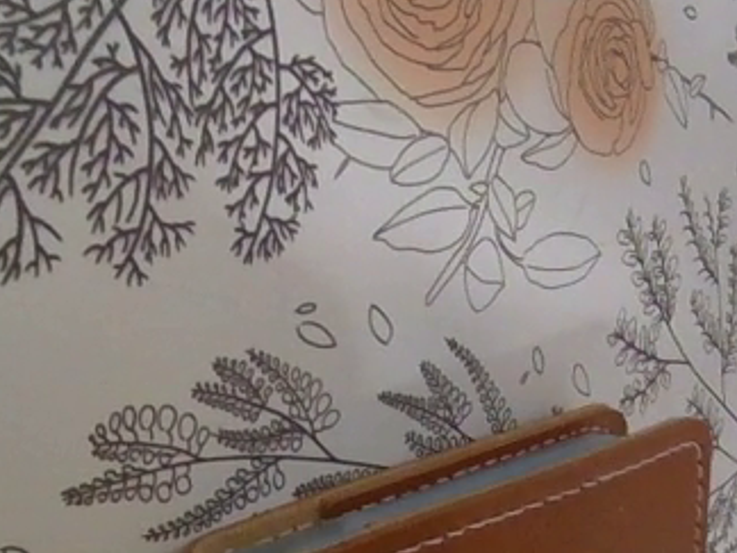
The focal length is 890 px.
If you measured from the camera, would pixel [724, 96] or pixel [569, 105] be closer?
pixel [569, 105]
Do you think pixel [178, 399] or pixel [576, 114] is closer to the camera?
pixel [178, 399]
Depth-wise, pixel [349, 419] or pixel [64, 494]: which comes first?
pixel [64, 494]
